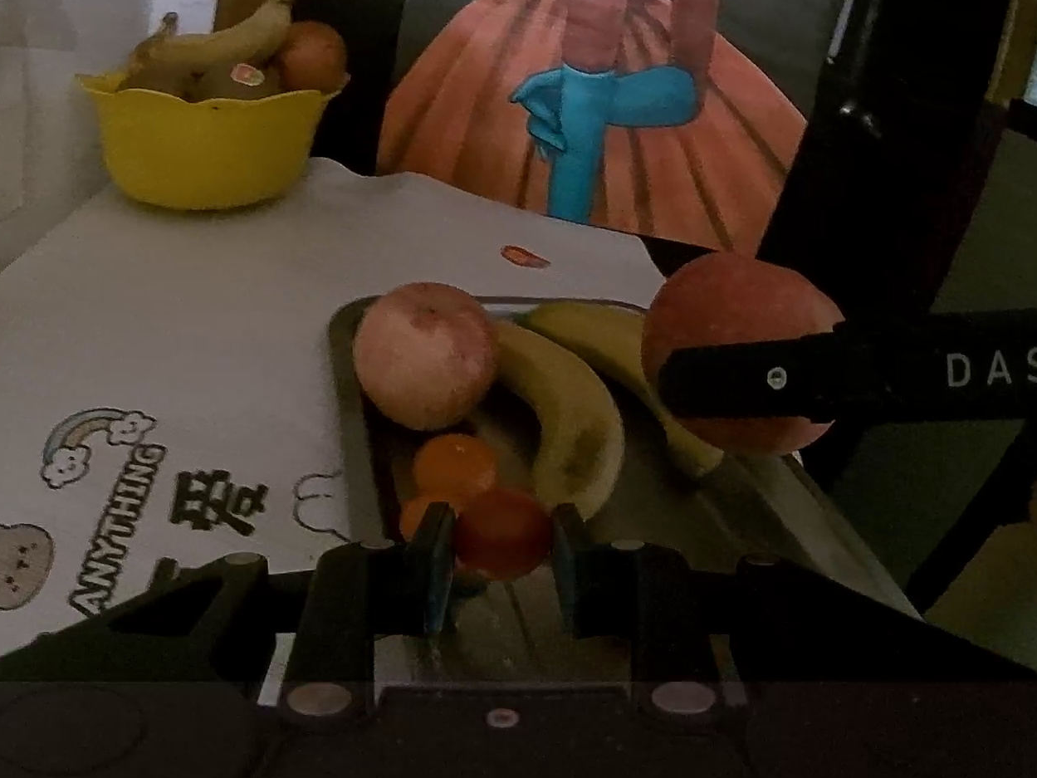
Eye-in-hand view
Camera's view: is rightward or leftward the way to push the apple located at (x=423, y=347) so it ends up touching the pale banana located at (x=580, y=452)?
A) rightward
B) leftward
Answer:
A
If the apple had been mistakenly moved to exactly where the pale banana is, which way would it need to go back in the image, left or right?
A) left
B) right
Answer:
A
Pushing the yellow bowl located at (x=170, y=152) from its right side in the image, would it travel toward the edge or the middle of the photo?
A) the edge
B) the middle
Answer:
A
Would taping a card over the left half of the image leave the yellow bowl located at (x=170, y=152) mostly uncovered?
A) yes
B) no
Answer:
B
